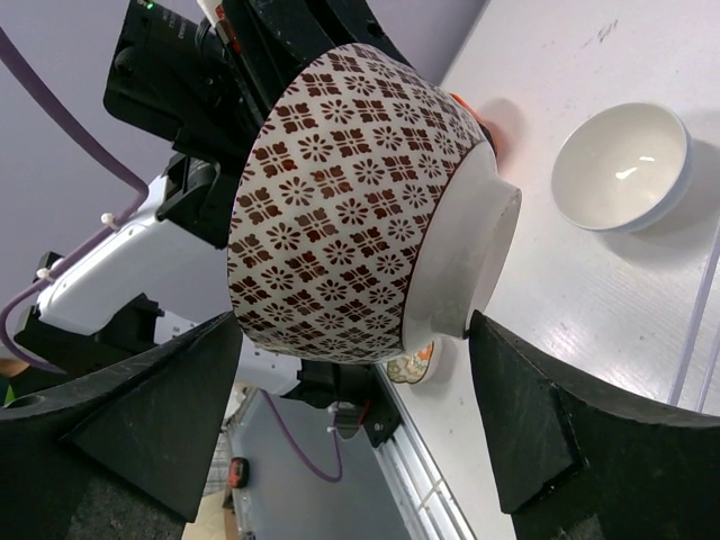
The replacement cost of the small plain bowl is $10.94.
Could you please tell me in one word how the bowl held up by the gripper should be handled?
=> Gently
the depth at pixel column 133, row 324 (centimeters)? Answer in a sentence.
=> Pixel column 133, row 324 has a depth from the camera of 47.2 centimetres.
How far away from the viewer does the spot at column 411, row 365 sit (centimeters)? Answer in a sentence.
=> The scene depth at the spot at column 411, row 365 is 59.6 centimetres.
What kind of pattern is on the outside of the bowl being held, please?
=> Brown flowers and checkered diamonds
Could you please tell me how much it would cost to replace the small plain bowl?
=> $10.94
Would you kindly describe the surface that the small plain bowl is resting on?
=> It is resting on a white tabletop with a few scuff marks.
